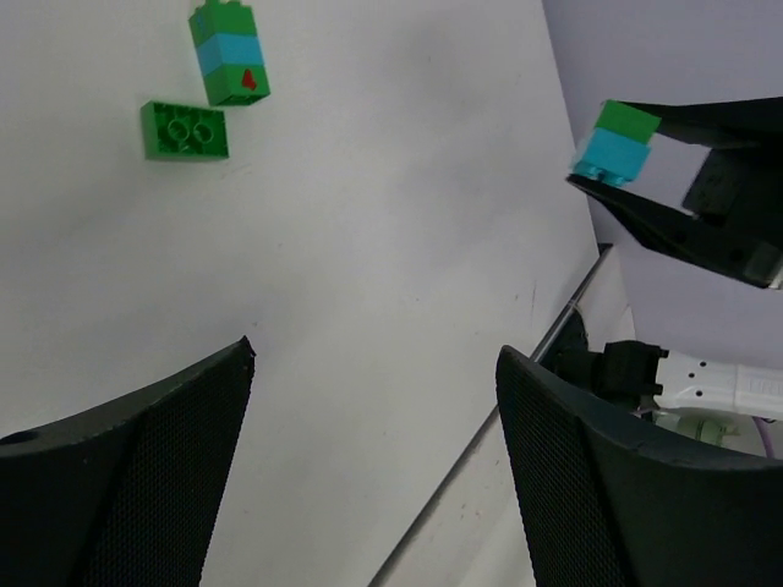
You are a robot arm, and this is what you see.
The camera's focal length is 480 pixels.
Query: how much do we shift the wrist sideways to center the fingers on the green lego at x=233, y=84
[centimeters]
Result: left: 10.0 cm
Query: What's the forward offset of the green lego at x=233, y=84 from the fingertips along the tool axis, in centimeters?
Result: 22.3 cm
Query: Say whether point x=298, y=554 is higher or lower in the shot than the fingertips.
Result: lower
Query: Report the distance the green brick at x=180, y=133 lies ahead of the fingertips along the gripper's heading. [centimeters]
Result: 19.1 cm
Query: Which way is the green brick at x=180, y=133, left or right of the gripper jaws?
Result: left
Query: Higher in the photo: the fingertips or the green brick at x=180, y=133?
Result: the green brick at x=180, y=133
